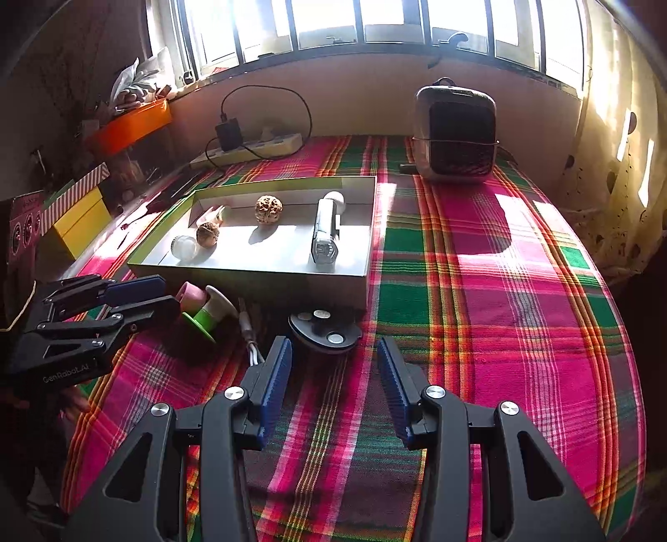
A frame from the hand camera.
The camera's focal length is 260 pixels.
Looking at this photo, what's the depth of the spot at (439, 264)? Depth: 0.205 meters.
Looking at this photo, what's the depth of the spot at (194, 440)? Depth: 0.062 meters.
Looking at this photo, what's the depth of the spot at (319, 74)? Depth: 0.417 meters.
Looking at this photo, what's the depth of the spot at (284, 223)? Depth: 0.269 meters.
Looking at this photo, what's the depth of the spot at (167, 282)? Depth: 0.209 meters.
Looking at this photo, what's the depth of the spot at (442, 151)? Depth: 0.269 meters.
